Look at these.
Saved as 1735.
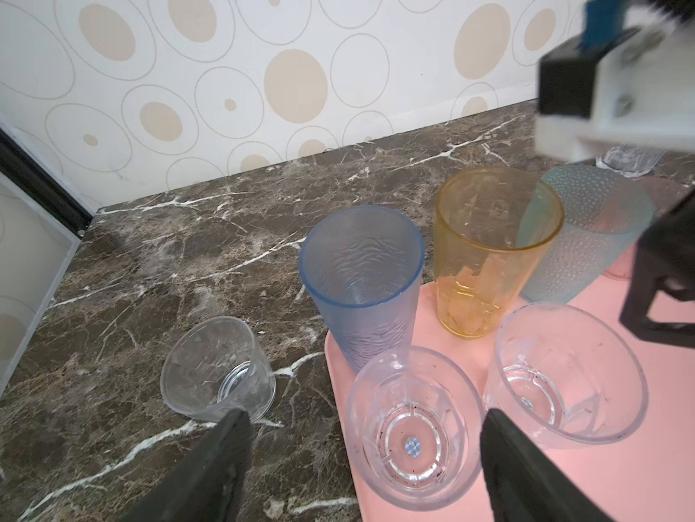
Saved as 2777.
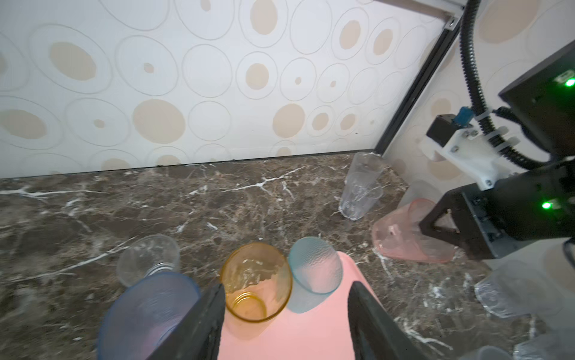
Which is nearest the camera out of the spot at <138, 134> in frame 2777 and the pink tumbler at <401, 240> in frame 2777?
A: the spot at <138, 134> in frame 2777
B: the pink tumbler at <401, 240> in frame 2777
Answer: B
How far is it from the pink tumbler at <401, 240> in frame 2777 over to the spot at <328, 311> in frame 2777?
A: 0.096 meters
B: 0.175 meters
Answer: B
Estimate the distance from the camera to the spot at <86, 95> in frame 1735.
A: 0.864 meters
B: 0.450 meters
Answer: B
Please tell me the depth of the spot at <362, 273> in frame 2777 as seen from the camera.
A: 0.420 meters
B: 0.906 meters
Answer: A
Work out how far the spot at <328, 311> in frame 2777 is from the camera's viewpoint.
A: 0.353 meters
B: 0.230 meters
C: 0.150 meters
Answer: A
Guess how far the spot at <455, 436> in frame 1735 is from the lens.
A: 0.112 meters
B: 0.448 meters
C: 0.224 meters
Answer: C
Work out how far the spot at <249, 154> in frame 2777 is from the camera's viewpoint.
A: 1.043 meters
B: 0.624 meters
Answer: B
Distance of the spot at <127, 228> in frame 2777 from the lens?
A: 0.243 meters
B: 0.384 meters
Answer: B
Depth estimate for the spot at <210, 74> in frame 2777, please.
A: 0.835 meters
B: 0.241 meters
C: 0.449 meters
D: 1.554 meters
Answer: C
